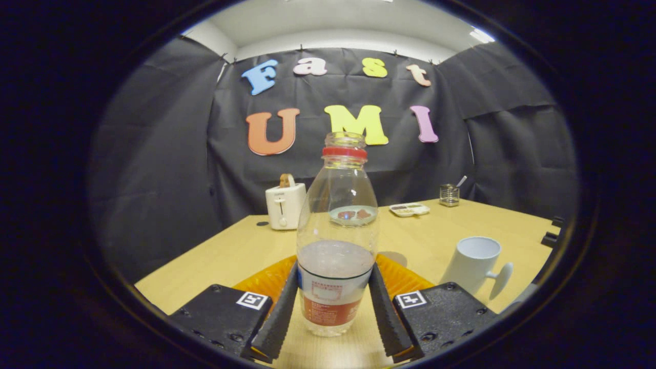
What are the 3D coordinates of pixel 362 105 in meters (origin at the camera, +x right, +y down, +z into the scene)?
(0.174, -0.573, 0.858)

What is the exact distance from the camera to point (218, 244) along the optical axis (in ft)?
1.319

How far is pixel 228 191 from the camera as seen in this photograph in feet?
2.639

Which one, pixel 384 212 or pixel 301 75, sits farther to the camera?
pixel 301 75

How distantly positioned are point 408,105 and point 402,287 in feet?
3.780

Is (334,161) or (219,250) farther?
(219,250)

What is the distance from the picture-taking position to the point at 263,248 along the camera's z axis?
40.1 cm

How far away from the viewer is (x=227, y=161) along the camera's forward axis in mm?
778

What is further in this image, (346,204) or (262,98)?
(262,98)

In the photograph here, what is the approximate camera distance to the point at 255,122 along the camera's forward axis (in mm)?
803

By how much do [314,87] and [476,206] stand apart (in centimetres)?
113.0

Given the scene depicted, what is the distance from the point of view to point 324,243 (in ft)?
0.331

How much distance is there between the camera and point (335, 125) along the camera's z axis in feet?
2.767

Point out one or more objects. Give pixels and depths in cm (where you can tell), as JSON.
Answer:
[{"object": "white cup", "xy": [474, 261]}, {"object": "clear plastic bottle", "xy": [337, 230]}, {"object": "orange ribbed coaster", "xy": [405, 279], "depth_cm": 9.3}, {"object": "small white dish", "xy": [409, 209], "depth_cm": 62.6}, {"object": "wooden table", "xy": [230, 255], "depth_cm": 33.9}, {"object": "spoon", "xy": [462, 181], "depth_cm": 59.9}]

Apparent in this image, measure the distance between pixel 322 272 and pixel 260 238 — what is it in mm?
455

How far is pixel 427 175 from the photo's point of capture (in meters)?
0.889

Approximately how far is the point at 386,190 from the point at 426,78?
1.145 metres

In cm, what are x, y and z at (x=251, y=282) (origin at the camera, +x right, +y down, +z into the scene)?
(-5.6, 7.2, 8.9)
